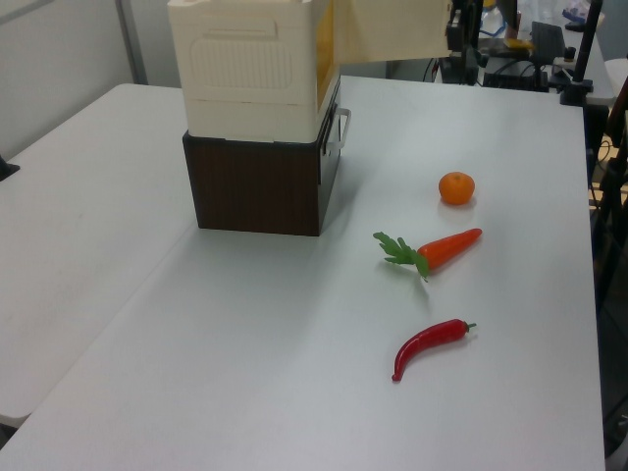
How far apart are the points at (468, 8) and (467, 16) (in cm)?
1.7
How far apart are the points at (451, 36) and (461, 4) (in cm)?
5.4
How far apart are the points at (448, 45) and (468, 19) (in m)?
0.054
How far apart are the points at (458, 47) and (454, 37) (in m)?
0.026
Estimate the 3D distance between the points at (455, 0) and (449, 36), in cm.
5.9
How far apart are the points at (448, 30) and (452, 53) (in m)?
0.066
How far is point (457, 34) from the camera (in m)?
1.030
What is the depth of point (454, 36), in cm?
103.8
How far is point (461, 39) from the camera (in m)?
1.042
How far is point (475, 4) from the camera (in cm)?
109.8
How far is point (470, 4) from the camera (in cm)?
105.9
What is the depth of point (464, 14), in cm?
102.9
